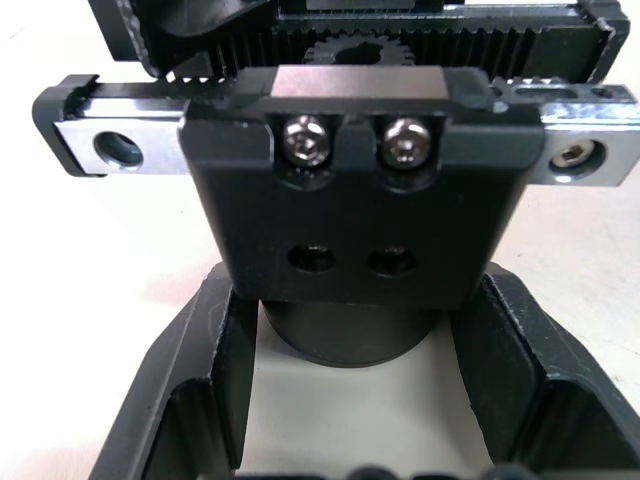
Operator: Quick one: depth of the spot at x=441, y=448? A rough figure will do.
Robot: 0.08m.
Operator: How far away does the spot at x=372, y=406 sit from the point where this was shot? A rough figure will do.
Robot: 0.08m.
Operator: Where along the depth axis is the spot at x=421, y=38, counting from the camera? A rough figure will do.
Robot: 0.06m.
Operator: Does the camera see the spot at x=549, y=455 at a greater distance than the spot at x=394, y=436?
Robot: No.
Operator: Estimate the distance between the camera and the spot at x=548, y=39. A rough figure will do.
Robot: 0.06m.
